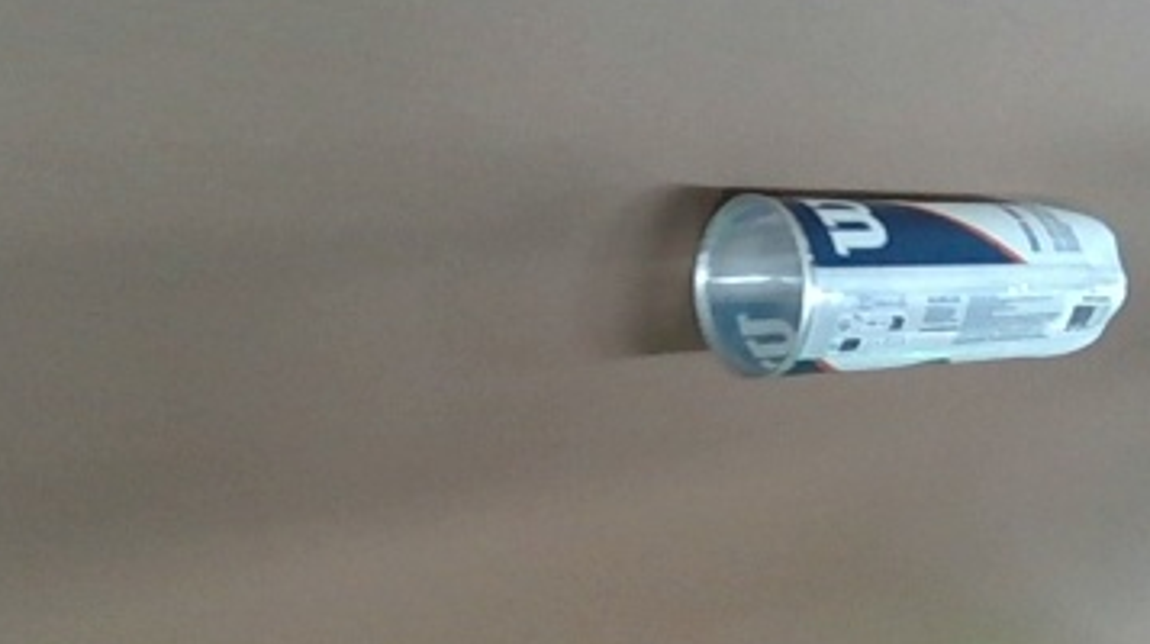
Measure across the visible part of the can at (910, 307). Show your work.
True size ≈ 7.0 cm
Edges: (910, 201), (910, 365)
Apparent size = 365 - 201 = 164 px
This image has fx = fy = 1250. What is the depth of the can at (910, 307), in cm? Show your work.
Depth = focal length × true size / apparent size = 1250 × 7.0 / 164 = 53.4 cm
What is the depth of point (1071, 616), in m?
0.857
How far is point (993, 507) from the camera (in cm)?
74.5
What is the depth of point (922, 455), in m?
0.683
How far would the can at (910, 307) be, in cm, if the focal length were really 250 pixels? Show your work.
Depth = focal length × true size / apparent size = 250 × 7.0 / 164 = 10.7 cm
